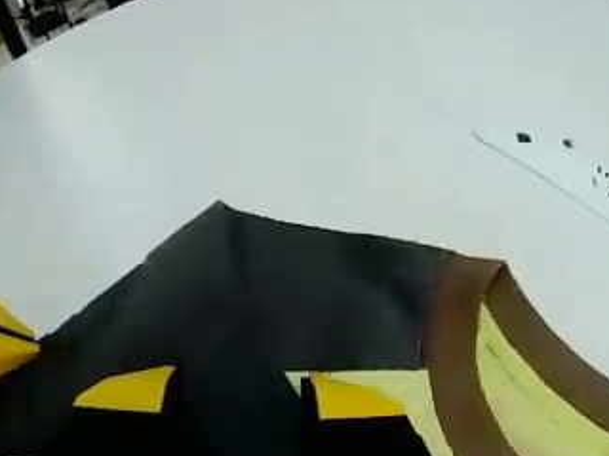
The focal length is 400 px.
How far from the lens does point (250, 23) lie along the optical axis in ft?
1.117

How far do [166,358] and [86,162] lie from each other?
0.152m

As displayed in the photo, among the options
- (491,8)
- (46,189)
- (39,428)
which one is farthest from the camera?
(491,8)

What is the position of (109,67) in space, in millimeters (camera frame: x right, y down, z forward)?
(-172, -145, 309)

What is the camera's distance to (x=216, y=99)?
0.259m

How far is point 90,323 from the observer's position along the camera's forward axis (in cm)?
14.8

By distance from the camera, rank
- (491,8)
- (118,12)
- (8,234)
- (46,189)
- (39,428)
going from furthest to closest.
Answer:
(118,12), (491,8), (46,189), (8,234), (39,428)

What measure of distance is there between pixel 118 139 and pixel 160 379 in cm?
18.8

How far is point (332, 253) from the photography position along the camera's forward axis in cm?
17.1

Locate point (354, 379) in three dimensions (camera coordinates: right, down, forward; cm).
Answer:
(1.9, 5.4, 13.7)

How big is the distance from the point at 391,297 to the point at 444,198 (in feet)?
0.223

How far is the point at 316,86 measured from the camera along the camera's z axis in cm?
26.2

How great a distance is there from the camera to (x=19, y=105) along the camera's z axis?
11.29 inches

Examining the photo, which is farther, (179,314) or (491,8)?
(491,8)

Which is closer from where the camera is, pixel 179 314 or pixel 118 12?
pixel 179 314

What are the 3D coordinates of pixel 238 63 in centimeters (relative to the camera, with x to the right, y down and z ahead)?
(-4.8, -12.8, 29.0)

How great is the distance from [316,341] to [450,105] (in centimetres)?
18.0

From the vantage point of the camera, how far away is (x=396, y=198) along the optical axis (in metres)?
0.196

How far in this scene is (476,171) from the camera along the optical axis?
20.5cm

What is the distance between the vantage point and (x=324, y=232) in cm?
17.9

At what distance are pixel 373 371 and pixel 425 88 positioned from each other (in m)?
0.197

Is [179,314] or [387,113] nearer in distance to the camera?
[179,314]

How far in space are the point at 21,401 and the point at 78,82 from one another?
11.17 inches
